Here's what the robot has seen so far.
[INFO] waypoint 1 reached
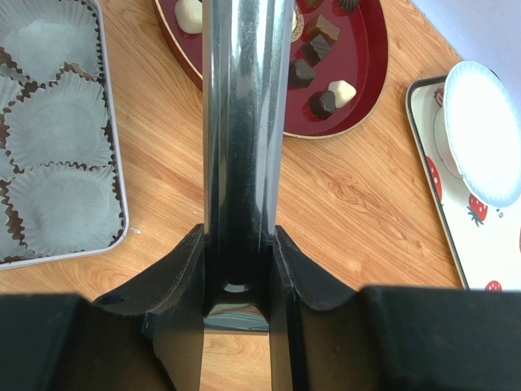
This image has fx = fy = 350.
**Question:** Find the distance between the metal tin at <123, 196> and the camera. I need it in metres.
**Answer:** 0.224

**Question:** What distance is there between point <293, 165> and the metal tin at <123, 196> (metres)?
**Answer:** 0.195

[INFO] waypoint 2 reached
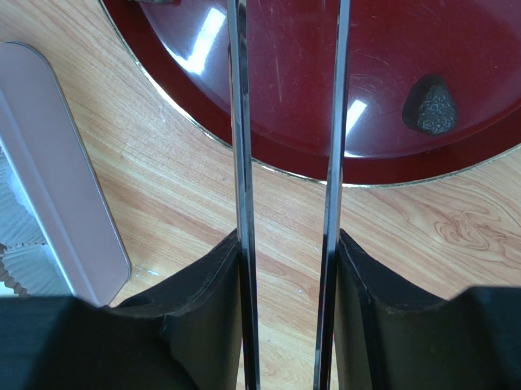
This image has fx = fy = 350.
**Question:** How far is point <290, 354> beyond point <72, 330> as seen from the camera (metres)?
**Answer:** 0.265

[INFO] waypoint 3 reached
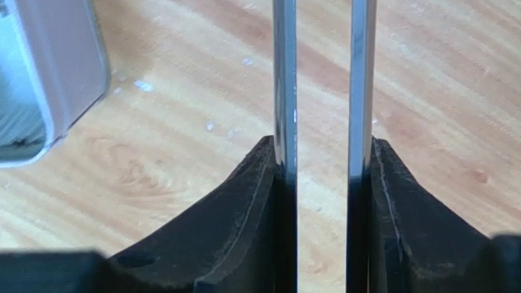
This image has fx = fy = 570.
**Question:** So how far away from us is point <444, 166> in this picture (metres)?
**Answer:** 0.287

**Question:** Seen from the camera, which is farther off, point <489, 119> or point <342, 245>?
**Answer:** point <342, 245>

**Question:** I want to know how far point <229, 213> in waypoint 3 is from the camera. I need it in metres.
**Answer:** 0.094

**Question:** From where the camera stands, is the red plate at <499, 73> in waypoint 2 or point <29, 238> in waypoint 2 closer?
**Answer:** red plate at <499, 73> in waypoint 2

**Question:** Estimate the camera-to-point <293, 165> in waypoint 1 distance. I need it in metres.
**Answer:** 0.370

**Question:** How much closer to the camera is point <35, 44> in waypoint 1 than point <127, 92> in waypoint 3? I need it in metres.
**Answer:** 0.060

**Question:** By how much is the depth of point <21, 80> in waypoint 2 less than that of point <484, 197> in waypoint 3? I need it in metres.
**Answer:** 0.096

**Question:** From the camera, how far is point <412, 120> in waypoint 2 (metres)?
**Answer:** 0.197

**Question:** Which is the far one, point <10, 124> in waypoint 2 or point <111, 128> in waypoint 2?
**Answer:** point <111, 128> in waypoint 2

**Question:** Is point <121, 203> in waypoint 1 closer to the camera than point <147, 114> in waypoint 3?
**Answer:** Yes.

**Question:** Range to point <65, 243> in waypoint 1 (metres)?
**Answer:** 0.221

